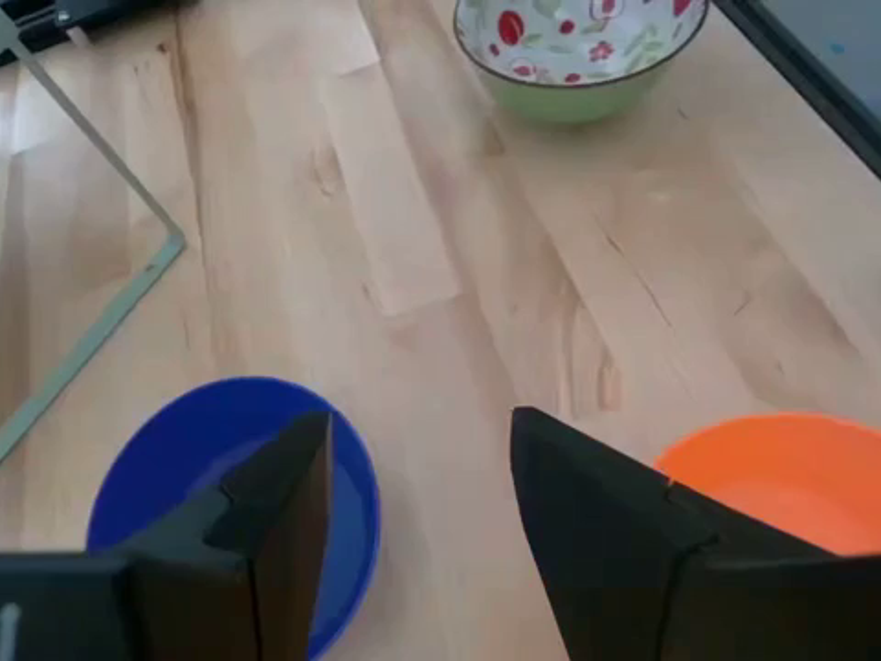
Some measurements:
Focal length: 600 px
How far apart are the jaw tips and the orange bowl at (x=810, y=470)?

17.6 cm in a straight line.

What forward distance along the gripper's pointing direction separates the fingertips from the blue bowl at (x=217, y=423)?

Roughly 13.7 cm.

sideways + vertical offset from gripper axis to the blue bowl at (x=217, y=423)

The gripper should go 7.9 cm to the left and 7.0 cm down.

